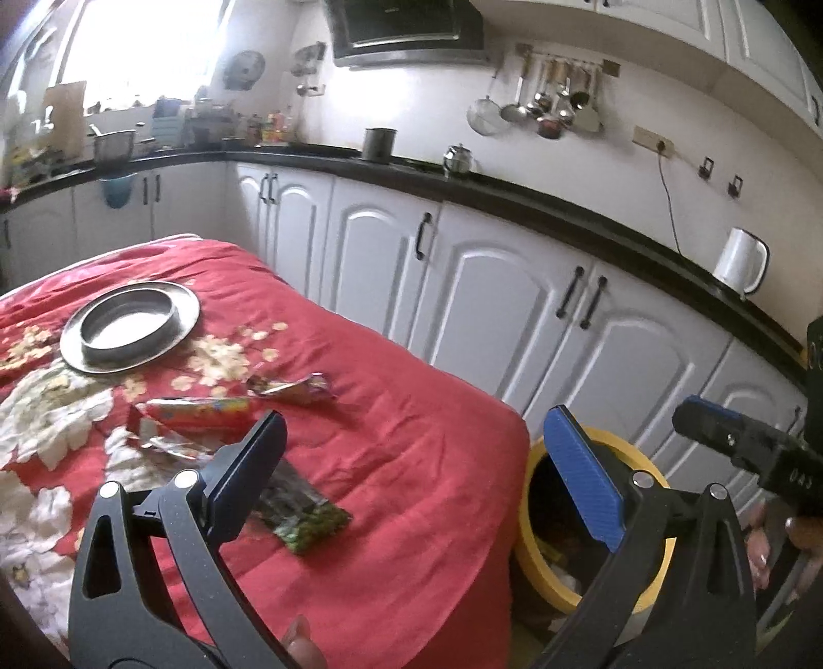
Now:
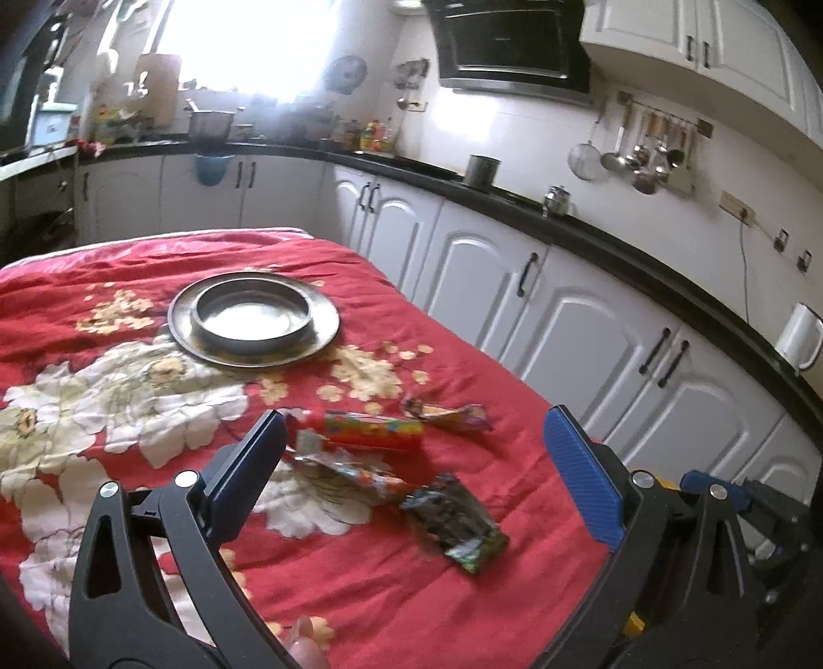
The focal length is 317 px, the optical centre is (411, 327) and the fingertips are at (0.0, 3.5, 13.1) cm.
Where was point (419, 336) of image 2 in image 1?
[276, 314]
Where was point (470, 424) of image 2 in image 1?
[311, 394]
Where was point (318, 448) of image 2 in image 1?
[155, 433]
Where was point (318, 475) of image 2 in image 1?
[165, 460]
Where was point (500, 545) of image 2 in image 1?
[335, 523]
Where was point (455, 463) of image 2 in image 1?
[294, 438]
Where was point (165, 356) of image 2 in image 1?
[57, 376]
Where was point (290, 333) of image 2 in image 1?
[150, 333]
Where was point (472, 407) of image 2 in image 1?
[313, 377]
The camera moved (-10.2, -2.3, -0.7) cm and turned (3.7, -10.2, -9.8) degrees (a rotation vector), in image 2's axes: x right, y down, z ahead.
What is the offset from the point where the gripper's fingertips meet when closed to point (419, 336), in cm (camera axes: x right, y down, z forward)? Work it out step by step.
In image 1: (276, 314)
Lens distortion: too large to triangulate
Estimated depth ~ 38.0 cm
Right of the camera = (x - centre x) * depth / focal length = (419 - 411) * 38.0 / 317 = 1.0 cm
Down from the camera = (y - centre y) * depth / focal length = (336 - 327) * 38.0 / 317 = 1.1 cm
From the fingertips = (right, down, depth) - fingertips = (1.0, 1.1, 38.0) - (0.0, 3.5, 13.1) = (1.0, -2.4, 24.9) cm
Is that point where the fingertips would close? no
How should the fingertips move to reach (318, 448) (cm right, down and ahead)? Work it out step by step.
In image 1: (155, 433)
Lens distortion: too large to triangulate
Estimated depth ~ 19.5 cm
Right of the camera ~ -6.2 cm
Down from the camera ~ 8.1 cm
From the fingertips = (right, down, depth) - fingertips = (-6.2, 8.1, 19.5) - (0.0, 3.5, 13.1) = (-6.2, 4.6, 6.4) cm
Is that point where the fingertips would close? no
